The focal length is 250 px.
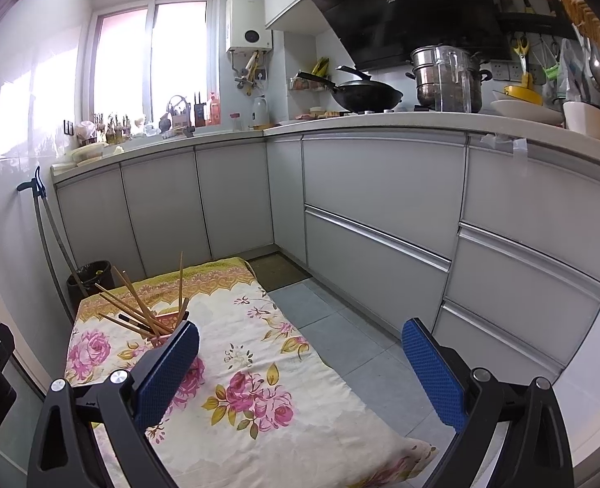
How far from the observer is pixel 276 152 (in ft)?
4.130

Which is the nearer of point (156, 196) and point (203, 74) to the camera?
point (156, 196)

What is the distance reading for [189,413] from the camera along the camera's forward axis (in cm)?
33.1

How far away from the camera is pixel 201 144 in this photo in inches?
45.86

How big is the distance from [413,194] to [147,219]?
1202 millimetres

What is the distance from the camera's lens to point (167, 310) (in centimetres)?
60.4

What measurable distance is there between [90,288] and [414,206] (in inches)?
48.70

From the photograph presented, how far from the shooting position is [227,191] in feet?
4.339

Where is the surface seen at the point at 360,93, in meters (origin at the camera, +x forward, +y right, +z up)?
(0.909, 0.251, 0.637)

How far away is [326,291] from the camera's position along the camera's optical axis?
3.979 feet

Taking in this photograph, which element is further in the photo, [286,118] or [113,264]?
[286,118]

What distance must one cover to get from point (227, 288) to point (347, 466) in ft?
1.836

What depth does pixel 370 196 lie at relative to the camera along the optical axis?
0.783m

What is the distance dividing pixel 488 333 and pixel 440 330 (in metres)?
0.166

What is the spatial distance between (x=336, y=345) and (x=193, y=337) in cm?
87.0

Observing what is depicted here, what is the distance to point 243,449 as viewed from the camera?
27.6 cm

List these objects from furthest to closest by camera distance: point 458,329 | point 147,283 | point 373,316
1. point 373,316
2. point 147,283
3. point 458,329

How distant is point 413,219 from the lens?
2.156ft

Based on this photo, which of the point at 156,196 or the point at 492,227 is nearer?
the point at 492,227

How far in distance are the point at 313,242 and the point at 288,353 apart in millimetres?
745

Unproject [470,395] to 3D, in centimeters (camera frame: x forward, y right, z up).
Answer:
(6.0, 5.9, -5.1)

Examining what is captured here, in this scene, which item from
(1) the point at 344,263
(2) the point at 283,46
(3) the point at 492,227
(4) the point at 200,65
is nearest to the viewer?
(3) the point at 492,227

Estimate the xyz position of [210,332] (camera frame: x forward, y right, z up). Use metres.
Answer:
(0.533, -0.206, -0.203)
